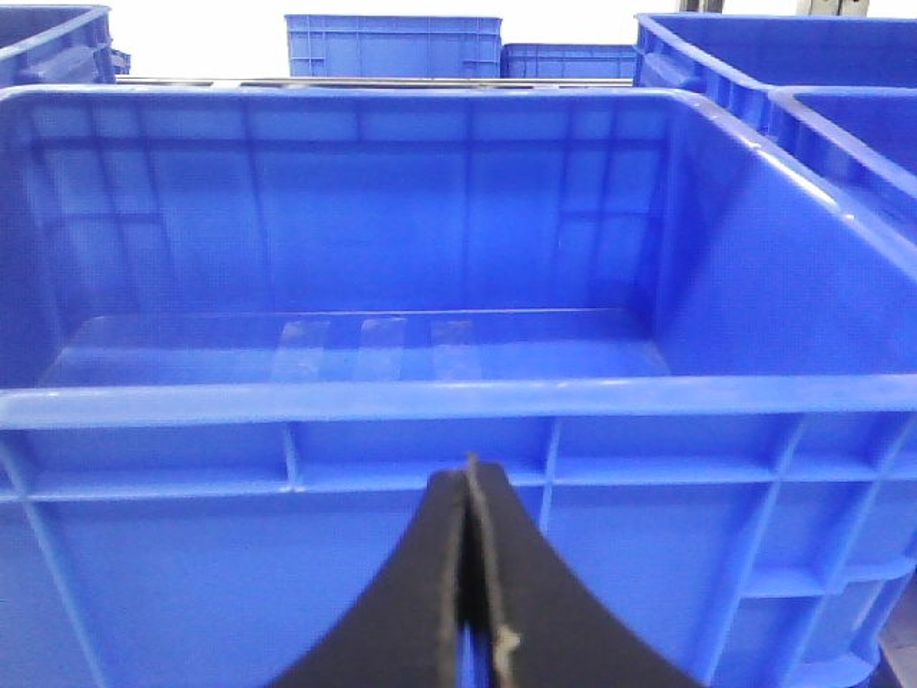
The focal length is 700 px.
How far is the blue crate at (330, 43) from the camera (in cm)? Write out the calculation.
Physical span ≈ 42.1 cm
Opposite edges: (288, 45), (498, 48)
Span in the image = √((498 − 288)² + (48 − 45)²) = 210 px
Distance from the camera = focal length × physical span / span in the image = 700 × 42.1 / 210 = 140.3 cm
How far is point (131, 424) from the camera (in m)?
0.170
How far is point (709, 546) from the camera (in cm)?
21.7
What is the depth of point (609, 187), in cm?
47.7
